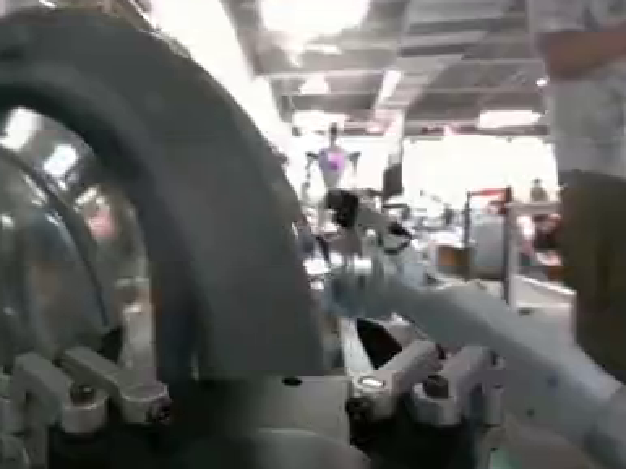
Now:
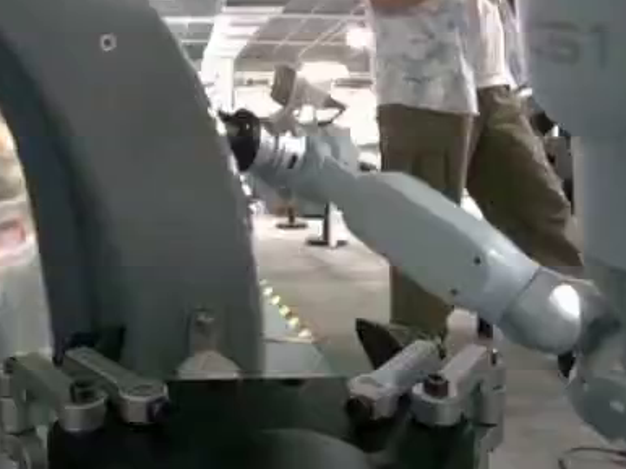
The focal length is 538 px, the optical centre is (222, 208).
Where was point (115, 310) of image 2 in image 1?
hidden
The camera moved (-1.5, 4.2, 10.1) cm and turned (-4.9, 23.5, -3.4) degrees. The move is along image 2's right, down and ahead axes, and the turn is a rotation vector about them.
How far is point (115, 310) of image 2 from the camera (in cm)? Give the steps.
Same point in image 1: hidden, so can't triangulate
Depth ≈ 18.6 cm
